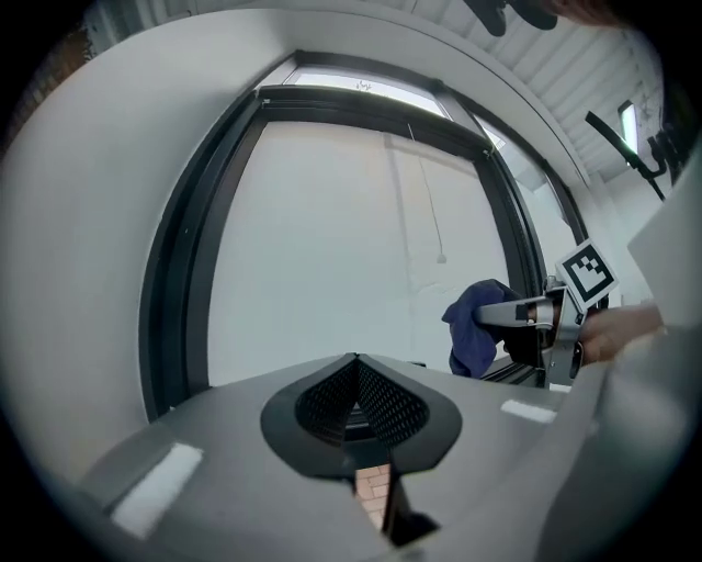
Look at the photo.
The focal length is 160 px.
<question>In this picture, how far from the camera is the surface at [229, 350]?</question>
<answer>Approximately 232 mm</answer>
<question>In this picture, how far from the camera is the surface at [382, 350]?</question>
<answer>Approximately 282 mm</answer>
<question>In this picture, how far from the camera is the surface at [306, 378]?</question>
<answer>Approximately 75 mm</answer>
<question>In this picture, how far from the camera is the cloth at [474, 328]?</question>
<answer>Approximately 185 mm</answer>
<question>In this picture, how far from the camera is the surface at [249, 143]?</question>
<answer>Approximately 299 mm</answer>
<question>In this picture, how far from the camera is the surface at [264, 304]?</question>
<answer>Approximately 264 mm</answer>
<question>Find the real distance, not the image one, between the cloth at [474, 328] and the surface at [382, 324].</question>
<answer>Approximately 153 mm</answer>
